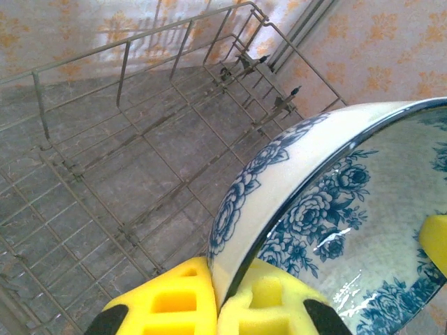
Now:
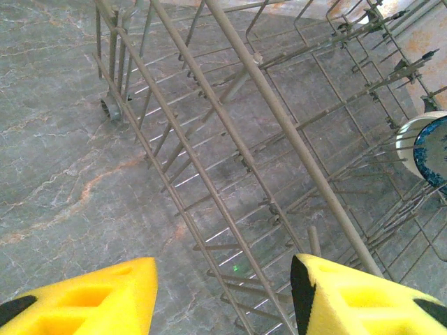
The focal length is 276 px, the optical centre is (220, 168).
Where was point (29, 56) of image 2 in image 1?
out of view
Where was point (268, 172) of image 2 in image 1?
[163, 234]
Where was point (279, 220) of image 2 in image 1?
hidden
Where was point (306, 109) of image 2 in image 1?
[198, 158]
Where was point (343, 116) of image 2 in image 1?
[237, 155]
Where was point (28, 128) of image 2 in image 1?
out of view
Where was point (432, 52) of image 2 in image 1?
[297, 89]
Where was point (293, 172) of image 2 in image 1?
[190, 226]
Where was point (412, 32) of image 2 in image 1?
[293, 60]
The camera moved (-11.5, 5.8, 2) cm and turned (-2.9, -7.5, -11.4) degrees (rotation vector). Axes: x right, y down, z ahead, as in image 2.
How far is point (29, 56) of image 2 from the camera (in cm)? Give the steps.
Match in image 1: out of view, so can't triangulate
Estimated depth ≈ 32.1 cm
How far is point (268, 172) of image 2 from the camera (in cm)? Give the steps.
Match in image 1: (163, 234)
Lens distortion: small
Without the rotation = (163, 234) rotated by (2.9, 7.5, 11.4) degrees = (190, 210)
Disparity in x = 190 - 268 = -78 px
Pixels from centre = 190 - 220 = -30 px
Depth = (focal length * move right - pixels from centre * move ahead) / disparity = (276 * (-11.5) - (-30) * 2) / (-78) = (-3174 - (-60)) / (-78) = -3114 / (-78) = 39.9 cm
